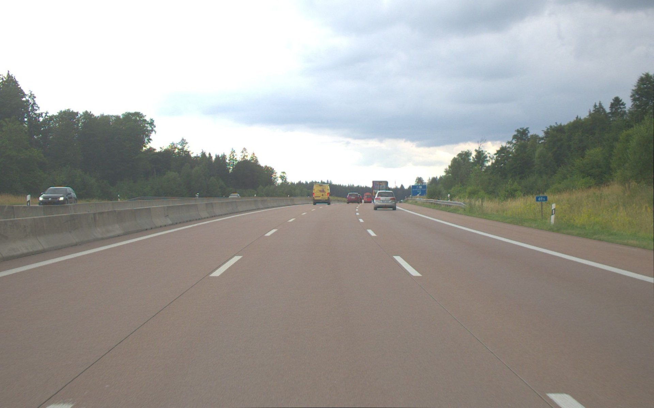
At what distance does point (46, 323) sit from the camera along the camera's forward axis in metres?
12.8

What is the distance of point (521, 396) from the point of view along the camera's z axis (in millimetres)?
8580

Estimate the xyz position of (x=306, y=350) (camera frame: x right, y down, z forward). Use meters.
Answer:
(-0.17, 1.41, 10.99)

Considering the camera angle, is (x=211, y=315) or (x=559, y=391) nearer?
(x=559, y=391)

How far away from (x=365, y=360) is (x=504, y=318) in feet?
12.5

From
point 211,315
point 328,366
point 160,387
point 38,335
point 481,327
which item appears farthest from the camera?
point 211,315

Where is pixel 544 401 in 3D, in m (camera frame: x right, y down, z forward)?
(1.58, 1.44, 8.35)

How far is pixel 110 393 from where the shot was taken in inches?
339

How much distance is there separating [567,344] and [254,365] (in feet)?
11.0

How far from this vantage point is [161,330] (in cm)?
1241

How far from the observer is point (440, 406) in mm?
8199

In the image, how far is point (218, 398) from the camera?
8.43m

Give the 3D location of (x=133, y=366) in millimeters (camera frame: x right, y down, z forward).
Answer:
(-1619, 1399, 9850)

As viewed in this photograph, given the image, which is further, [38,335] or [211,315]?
[211,315]

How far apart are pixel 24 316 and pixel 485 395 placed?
268 inches

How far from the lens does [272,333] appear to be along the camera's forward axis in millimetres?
12122

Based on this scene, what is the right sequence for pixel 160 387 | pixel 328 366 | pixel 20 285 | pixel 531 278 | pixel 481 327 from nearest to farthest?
pixel 160 387, pixel 328 366, pixel 481 327, pixel 20 285, pixel 531 278

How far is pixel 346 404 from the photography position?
832 centimetres

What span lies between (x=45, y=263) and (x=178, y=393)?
14806mm

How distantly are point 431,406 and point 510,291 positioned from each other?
31.1 ft

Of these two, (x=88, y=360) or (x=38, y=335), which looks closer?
(x=88, y=360)

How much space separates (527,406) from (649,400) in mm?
951

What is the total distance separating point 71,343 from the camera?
11.3m
